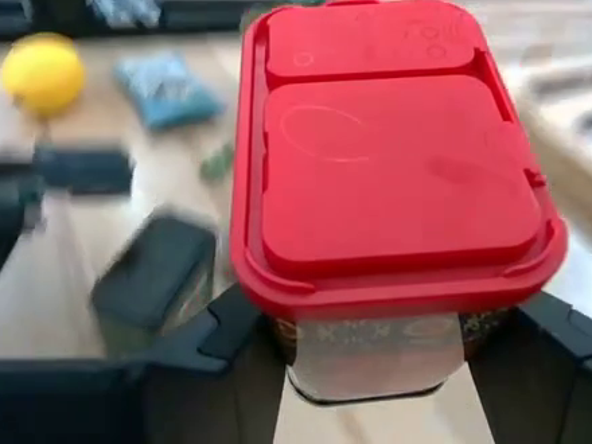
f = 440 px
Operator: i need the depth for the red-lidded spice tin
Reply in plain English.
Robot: The camera sees the red-lidded spice tin at a depth of 6.1 cm.
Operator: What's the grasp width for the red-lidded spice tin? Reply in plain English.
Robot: The width of the red-lidded spice tin is 4.8 cm.
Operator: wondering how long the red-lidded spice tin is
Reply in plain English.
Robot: The estimate for the length of the red-lidded spice tin is 8.0 cm.
